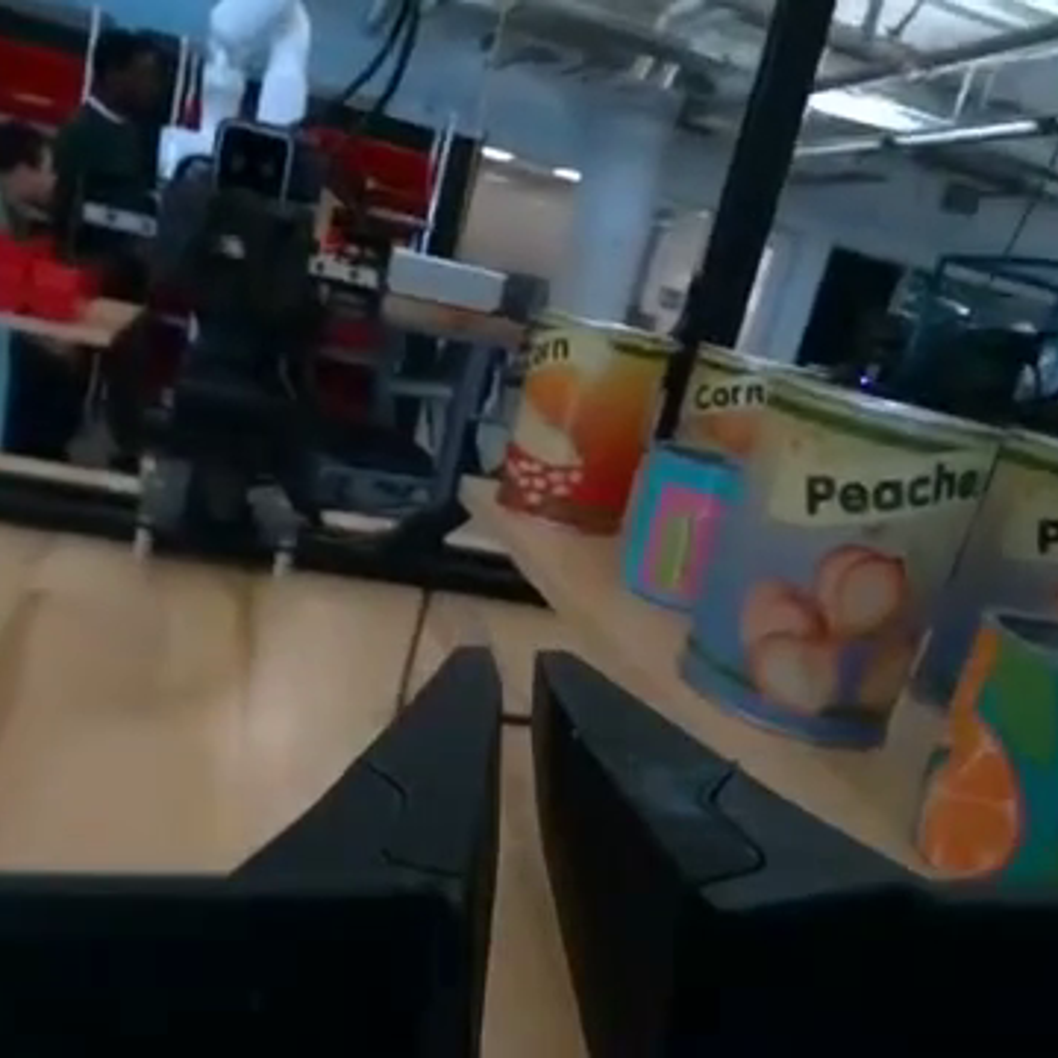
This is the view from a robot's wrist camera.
Question: The can at <865, 471>: how wide?
Answer: approx. 6.1 cm

Question: Tell me how long the can at <865, 471> is, end to end.
Answer: approx. 10.0 cm

